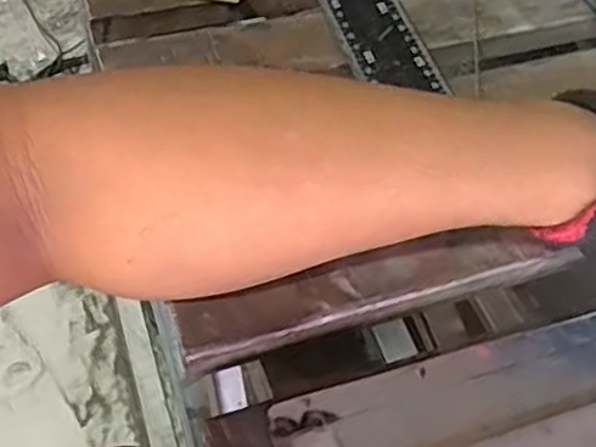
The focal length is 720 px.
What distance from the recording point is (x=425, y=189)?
30.2cm

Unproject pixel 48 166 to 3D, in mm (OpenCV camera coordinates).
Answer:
(-103, -24, 293)

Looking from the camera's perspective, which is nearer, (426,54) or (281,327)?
(281,327)

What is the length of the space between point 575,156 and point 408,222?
0.239 ft

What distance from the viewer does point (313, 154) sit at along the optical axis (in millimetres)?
298

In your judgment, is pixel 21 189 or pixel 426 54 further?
pixel 426 54

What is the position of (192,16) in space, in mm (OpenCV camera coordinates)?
(-68, -133, 453)

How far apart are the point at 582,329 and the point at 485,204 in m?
0.089

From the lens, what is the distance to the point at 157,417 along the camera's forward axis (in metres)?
1.169

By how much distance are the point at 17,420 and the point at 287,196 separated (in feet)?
3.271

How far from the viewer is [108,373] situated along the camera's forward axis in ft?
3.937

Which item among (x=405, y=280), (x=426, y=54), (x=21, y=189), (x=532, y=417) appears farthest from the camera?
(x=426, y=54)

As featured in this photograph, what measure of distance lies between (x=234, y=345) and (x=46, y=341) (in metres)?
0.978

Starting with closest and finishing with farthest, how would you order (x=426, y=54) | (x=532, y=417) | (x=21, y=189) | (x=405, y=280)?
(x=21, y=189) < (x=532, y=417) < (x=405, y=280) < (x=426, y=54)

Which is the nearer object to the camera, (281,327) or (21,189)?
(21,189)

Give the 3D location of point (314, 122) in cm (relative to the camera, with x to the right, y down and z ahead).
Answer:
(0.7, -4.2, 30.0)

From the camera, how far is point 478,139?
30.6 cm

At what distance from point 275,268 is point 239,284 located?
1.9cm

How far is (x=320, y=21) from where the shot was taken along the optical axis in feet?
1.454

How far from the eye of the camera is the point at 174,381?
1.215 meters

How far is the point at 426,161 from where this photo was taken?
303 mm

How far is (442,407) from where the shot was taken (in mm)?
322

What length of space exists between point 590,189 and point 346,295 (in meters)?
0.116
